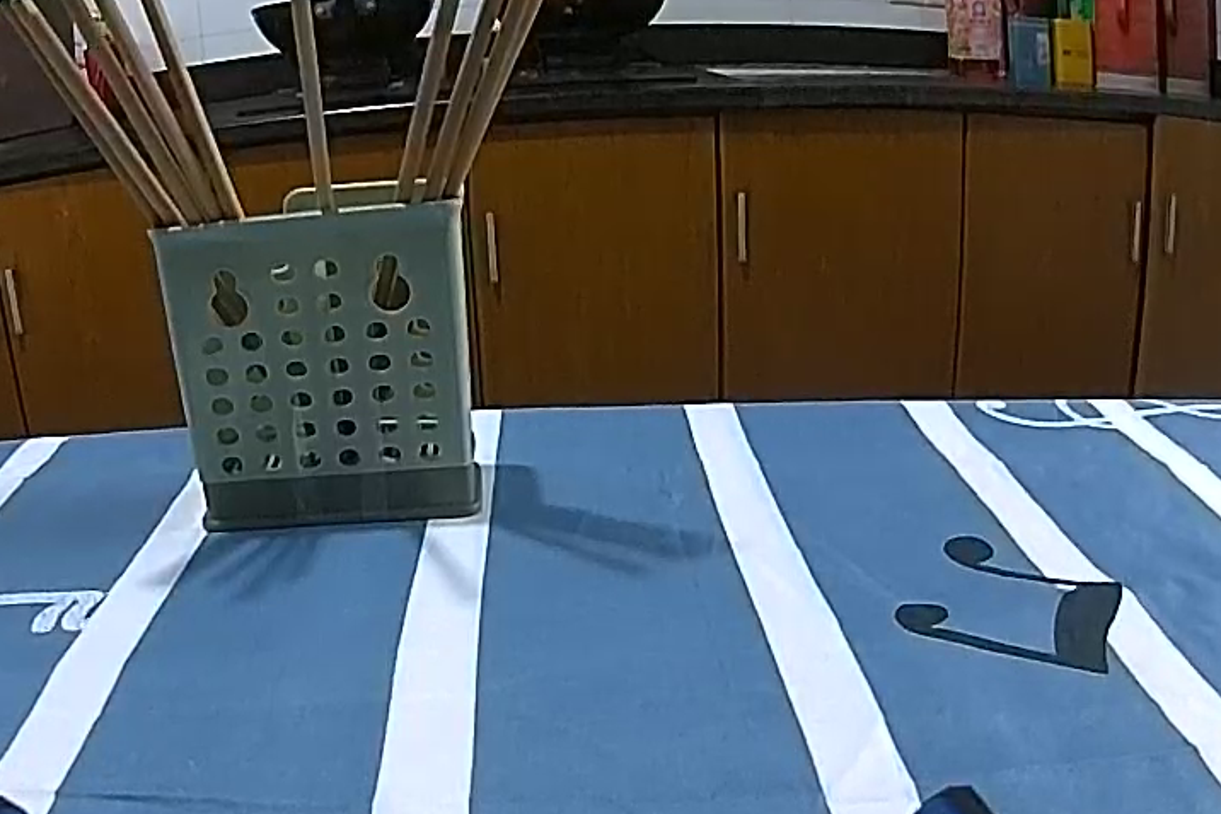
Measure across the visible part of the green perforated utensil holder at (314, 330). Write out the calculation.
True size ≈ 12.8 cm
Edges: (176, 367), (467, 346)
Size in the image = √((467 - 176)² + (367 - 346)²) = 292 px
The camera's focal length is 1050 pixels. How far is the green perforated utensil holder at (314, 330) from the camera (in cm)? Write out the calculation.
Depth = focal length · true size / size in the image = 1050 · 12.8 / 292 = 46.0 cm
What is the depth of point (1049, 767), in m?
0.282
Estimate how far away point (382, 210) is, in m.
0.411
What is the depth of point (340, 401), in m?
0.455
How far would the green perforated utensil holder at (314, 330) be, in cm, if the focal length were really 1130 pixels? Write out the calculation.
Depth = focal length · true size / size in the image = 1130 · 12.8 / 292 = 49.5 cm
